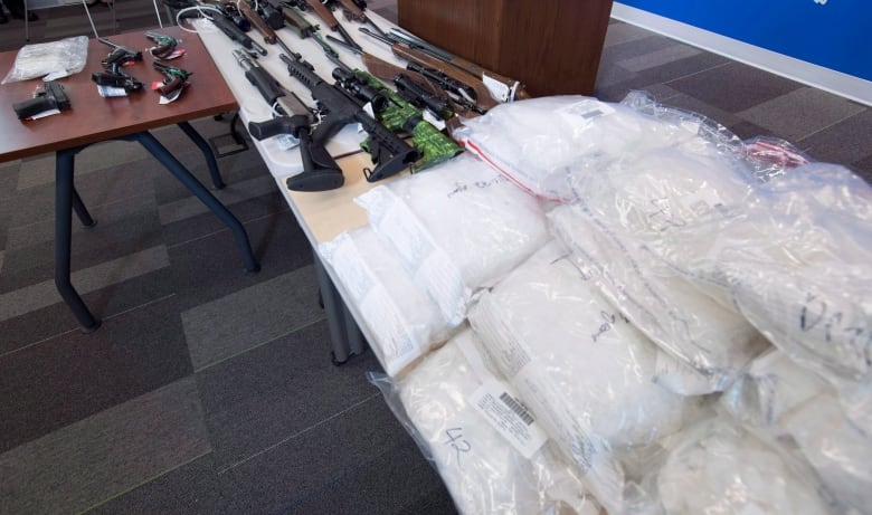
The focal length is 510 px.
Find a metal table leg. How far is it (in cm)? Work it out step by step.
Position in the image: (64, 237)
Edges: (62, 152), (84, 331)
Apparent size = sqrt((84 - 62)^2 + (331 - 152)^2) = 180 px
True size ≈ 59.6 cm
Distance from the camera = focal length * true size / apparent size = 510 * 59.6 / 180 = 168.9 cm
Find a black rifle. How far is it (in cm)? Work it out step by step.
Position in the image: (348, 114)
Edges: (280, 57), (404, 169)
Apparent size = sqrt((404 - 280)^2 + (169 - 57)^2) = 167 px
True size ≈ 47.1 cm
Distance from the camera = focal length * true size / apparent size = 510 * 47.1 / 167 = 143.8 cm
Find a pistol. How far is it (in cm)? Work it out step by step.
Position in the image: (44, 101)
Edges: (16, 112), (65, 92)
Apparent size = sqrt((65 - 16)^2 + (112 - 92)^2) = 53 px
True size ≈ 15.9 cm
Distance from the camera = focal length * true size / apparent size = 510 * 15.9 / 53 = 153.0 cm
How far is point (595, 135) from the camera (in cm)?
115.1
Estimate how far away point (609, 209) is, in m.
0.948
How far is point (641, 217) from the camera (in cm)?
91.4
